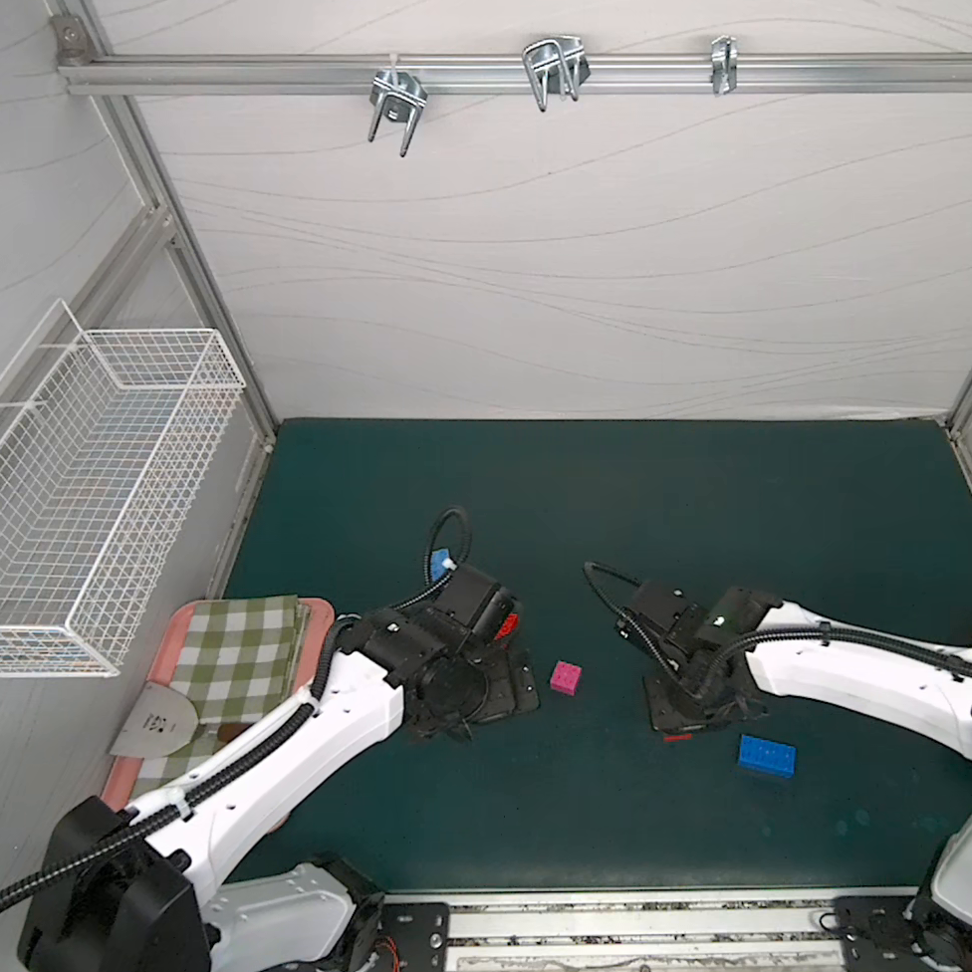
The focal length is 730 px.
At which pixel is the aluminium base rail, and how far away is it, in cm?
(649, 937), 76.5 cm
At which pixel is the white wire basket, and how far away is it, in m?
(118, 434), 0.778 m
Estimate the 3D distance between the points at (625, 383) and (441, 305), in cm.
33.1
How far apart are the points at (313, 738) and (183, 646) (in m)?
0.577
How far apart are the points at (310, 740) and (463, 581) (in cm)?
19.7
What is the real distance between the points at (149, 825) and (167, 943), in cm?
6.3
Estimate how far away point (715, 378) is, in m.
1.225
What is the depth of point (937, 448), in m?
1.244
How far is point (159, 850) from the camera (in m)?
0.413
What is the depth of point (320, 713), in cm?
50.7
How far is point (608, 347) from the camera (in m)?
1.159
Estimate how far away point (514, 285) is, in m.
1.084
